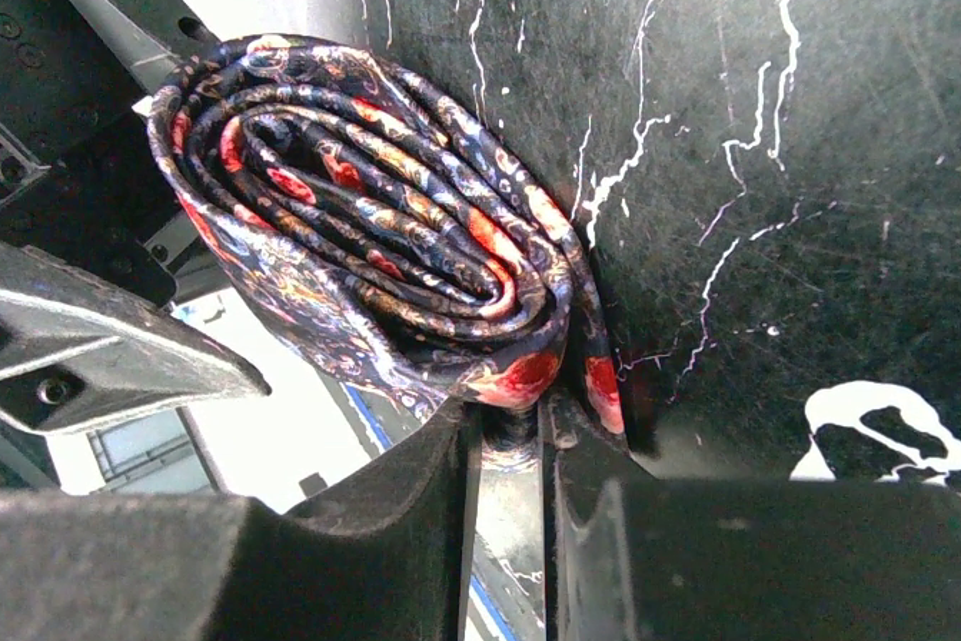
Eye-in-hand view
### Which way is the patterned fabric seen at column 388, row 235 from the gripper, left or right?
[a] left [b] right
a

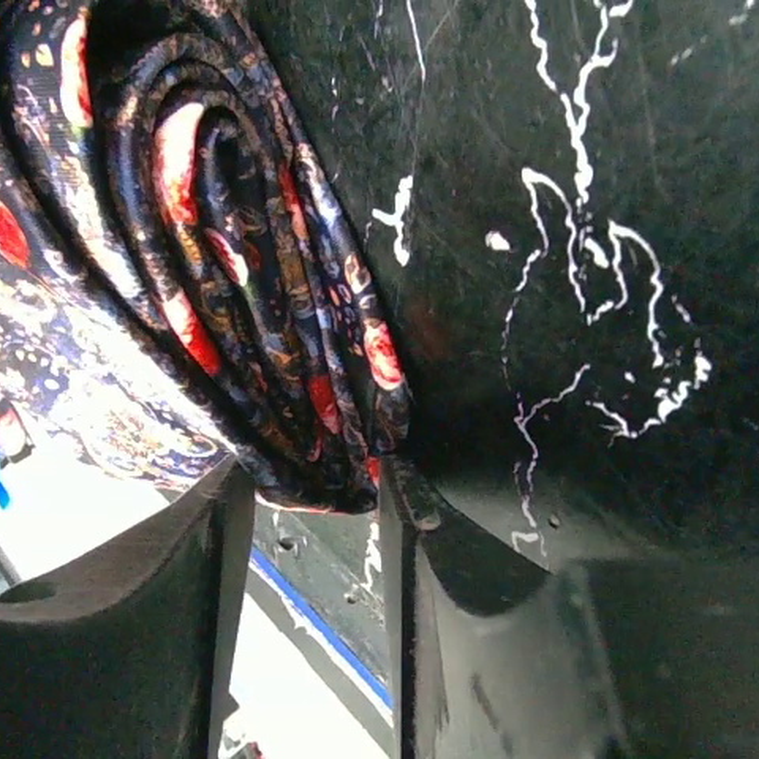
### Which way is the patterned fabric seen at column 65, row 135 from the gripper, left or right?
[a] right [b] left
b

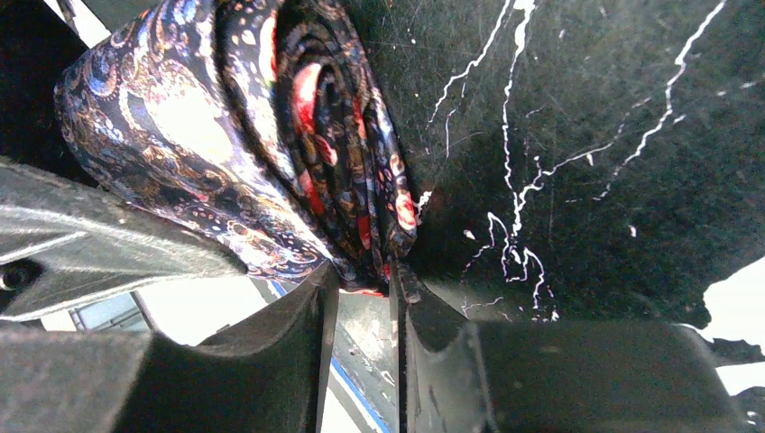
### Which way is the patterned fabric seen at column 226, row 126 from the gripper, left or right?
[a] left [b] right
a

